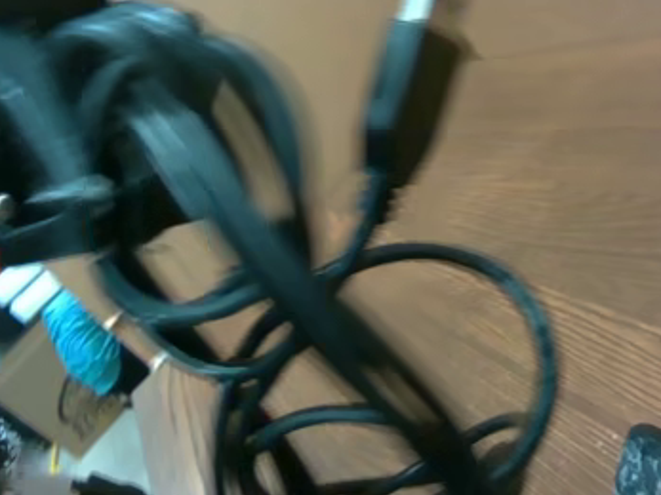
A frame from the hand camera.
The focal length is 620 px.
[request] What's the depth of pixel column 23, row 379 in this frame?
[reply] 305.0 cm.
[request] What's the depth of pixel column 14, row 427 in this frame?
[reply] 310.1 cm.
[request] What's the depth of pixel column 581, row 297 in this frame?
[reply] 50.7 cm.
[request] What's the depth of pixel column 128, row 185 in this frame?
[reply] 11.7 cm.
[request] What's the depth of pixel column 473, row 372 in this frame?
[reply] 52.4 cm.
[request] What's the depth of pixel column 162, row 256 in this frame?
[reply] 97.6 cm.
